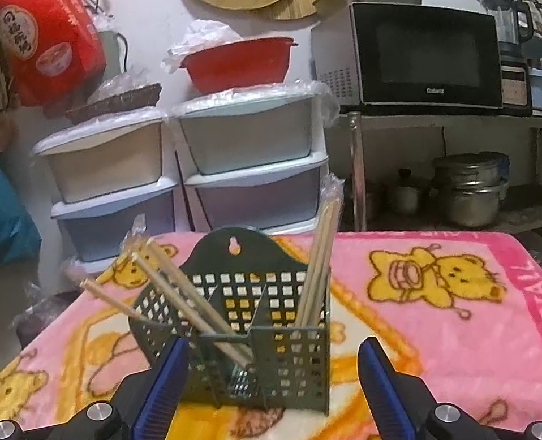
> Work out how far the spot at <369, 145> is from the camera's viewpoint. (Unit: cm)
117.7cm
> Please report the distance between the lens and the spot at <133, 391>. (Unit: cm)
8.1cm
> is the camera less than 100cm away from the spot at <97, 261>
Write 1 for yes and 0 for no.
1
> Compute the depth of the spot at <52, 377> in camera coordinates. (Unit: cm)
36.0cm
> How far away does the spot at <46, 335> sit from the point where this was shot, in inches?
17.9in
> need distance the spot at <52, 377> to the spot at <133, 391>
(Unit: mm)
408mm
